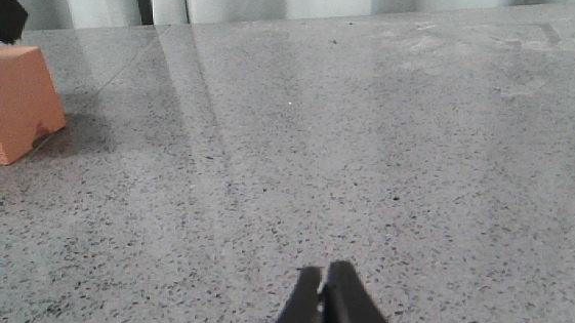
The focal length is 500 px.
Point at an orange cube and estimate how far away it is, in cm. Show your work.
Location: (31, 107)
Edge pixels: (33, 47), (33, 143)
Span in pixels = 143 − 47 = 96 px
Real span ≈ 6.4 cm
Depth = focal length × real span ÷ span in pixels = 500 × 6.4 ÷ 96 = 33.3 cm
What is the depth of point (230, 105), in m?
0.40
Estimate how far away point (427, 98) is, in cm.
39.0
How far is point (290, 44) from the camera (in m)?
0.54
